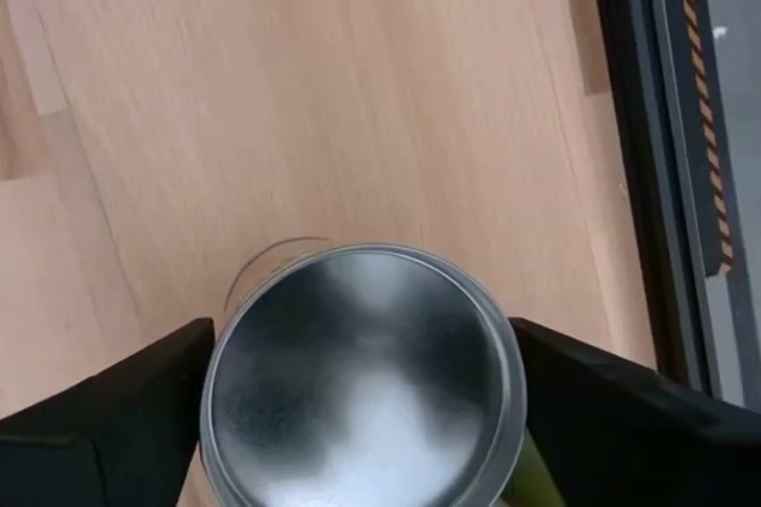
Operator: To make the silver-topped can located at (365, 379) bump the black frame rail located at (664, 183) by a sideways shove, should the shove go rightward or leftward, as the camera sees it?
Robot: rightward
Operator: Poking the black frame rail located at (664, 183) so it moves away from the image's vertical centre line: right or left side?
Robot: left
